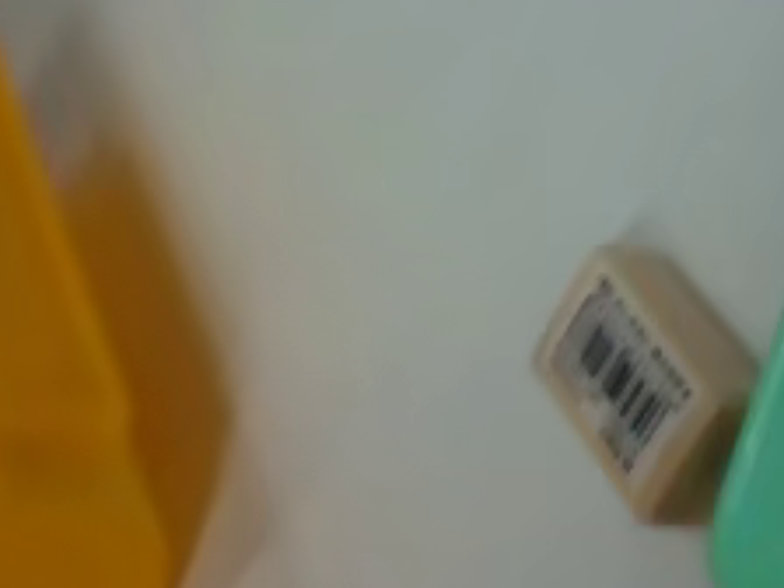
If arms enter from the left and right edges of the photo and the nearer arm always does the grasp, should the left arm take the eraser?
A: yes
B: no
B
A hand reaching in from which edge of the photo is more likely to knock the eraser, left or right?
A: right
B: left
A
